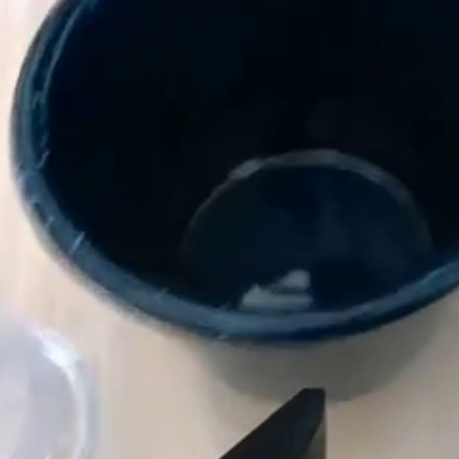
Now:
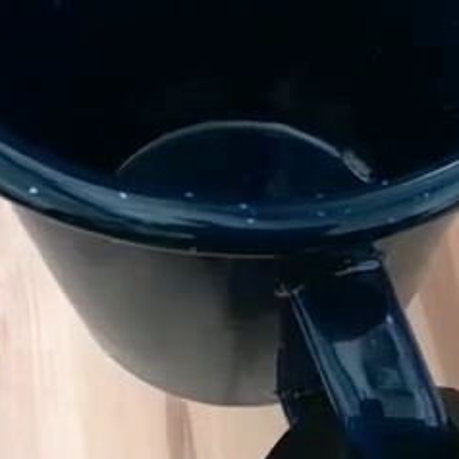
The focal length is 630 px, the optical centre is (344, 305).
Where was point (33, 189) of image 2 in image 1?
moved
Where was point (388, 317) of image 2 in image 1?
moved
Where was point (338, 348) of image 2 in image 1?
moved
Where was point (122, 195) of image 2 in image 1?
moved
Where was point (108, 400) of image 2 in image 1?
out of view
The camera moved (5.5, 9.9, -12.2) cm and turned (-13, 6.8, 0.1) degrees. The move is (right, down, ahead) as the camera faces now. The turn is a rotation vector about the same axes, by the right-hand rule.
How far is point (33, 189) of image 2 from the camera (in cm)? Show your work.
In image 1: it moved, so can't triangulate
Depth by eye ≈ 7.2 cm
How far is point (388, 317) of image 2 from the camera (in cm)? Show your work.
In image 1: it moved, so can't triangulate
Depth by eye ≈ 8.8 cm
